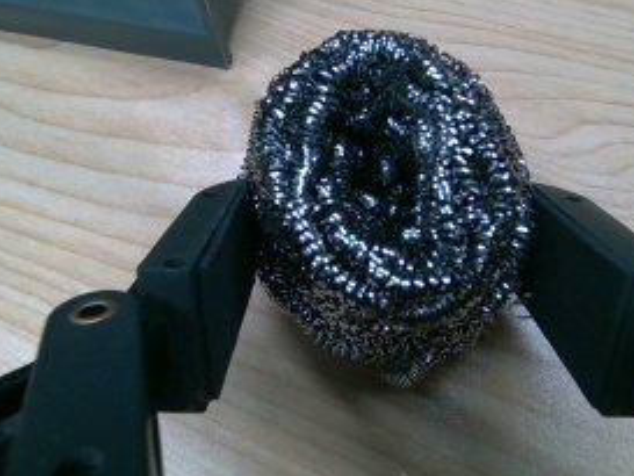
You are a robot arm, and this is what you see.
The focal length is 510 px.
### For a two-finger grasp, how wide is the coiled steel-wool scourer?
0.052 metres

